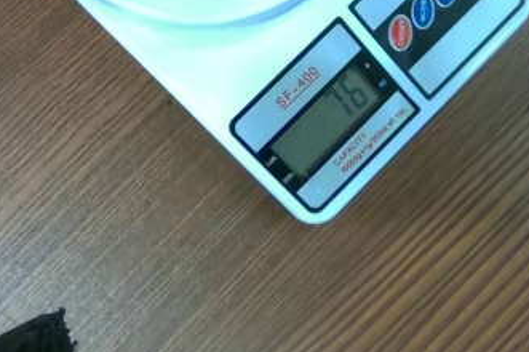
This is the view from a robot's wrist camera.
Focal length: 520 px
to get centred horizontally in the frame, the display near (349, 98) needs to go left.
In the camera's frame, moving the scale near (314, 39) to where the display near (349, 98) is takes 0.6 inches to the right, 1.0 inches down and 0.3 inches forward.
